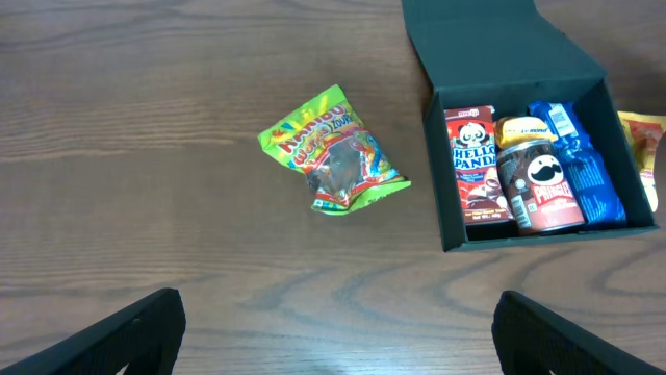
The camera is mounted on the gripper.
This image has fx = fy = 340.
Placing a thin print of this photo face down on a lightbox and looking down through the paper, which side would the yellow snack packet at (x=516, y=129) appear on: right or left?
left
Which way, left or right, should you tell someone standing behind the camera and facing the same way to turn so the blue packet at (x=579, y=157) is straight ahead?
right
If horizontal pixel positions are counted from the image's right edge, is the blue packet at (x=579, y=157)'s value larger or smaller than the gripper's?
smaller
